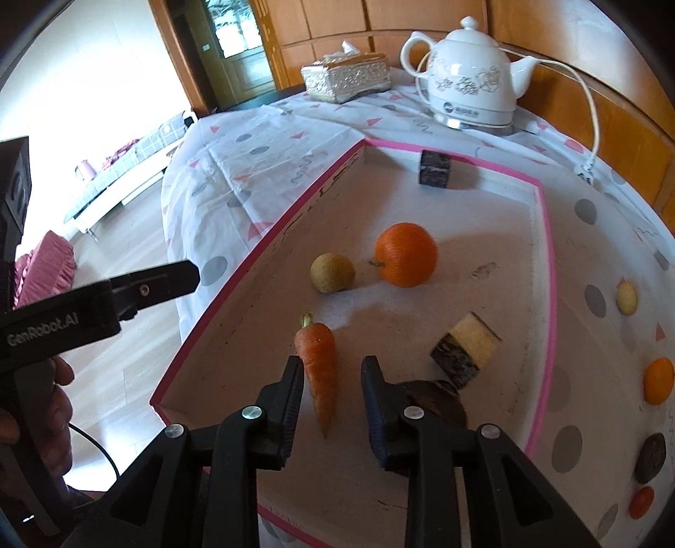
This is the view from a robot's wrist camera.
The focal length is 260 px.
**Question:** At which pixel can you see a dark round fruit, and how far away, in millimeters? If it isn't there, say "none".
**Answer:** <438, 396>, 101 mm

**Question:** Give the pixel coordinates of the tissue box. If it isn't there, say "none".
**Answer:** <346, 75>

**Question:** At which pixel can you see the pink-rimmed tray, and how far away, in millimeters? If it isn't there, say "none".
**Answer:** <274, 232>, 176 mm

**Question:** Say the depth of point <133, 261>. (in millimeters) Just the number.
**Answer:** 1175

